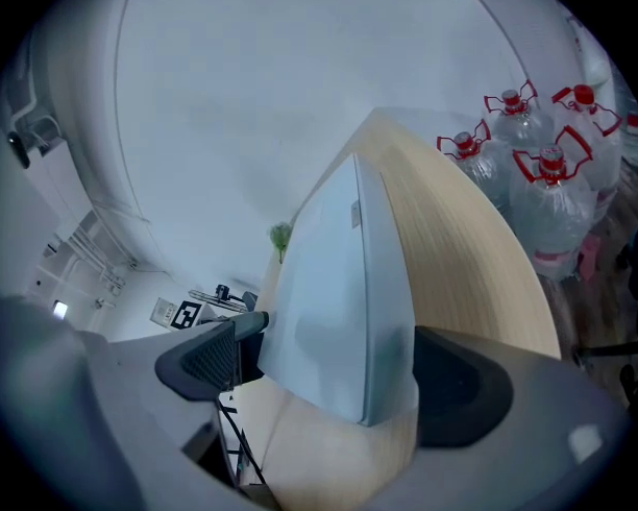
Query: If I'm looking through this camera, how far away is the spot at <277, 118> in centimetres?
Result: 51.8
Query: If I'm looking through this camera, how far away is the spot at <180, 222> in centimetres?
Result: 115.1
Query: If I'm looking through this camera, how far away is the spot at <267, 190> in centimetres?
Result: 81.7
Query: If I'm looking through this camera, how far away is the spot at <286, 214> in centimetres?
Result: 94.3
